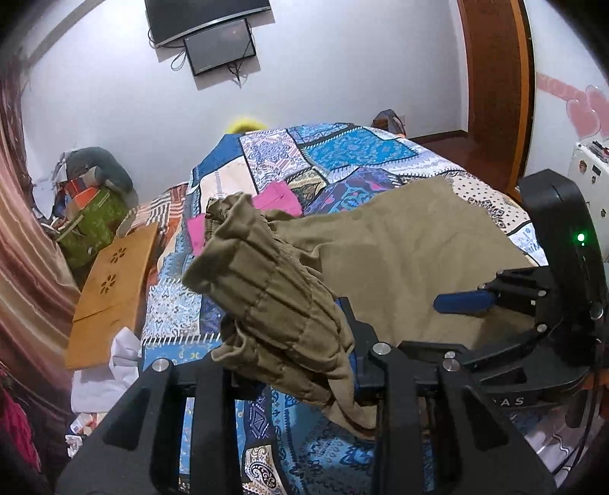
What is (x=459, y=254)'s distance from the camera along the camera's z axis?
21.5 centimetres

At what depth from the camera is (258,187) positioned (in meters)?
0.625

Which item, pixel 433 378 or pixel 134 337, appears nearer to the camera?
pixel 433 378

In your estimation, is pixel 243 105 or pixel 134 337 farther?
pixel 243 105

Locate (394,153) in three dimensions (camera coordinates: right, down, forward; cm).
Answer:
(23.1, -24.1, 54.7)

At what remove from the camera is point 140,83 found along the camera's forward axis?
941 mm

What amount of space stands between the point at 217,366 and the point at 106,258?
0.882 m

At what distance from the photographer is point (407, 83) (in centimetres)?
147.7

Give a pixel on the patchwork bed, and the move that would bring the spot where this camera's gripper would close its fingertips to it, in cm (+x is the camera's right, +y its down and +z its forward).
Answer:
(342, 152), offset (10.1, -29.1, 46.6)

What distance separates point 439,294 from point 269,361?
0.595 feet

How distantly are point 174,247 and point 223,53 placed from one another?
1247 mm

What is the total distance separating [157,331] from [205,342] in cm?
9.3

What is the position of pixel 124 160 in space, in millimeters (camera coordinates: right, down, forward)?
(-1281, -606, 1200)

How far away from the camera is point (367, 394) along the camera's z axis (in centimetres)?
6.8

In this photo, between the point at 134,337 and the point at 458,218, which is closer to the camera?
the point at 458,218

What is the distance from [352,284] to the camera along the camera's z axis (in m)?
0.207

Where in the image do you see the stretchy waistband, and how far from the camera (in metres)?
(274, 300), 0.076 metres

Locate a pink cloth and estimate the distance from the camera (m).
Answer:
(281, 198), 0.527 m

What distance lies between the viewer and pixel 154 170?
4.402ft

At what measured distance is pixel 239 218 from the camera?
0.072 metres
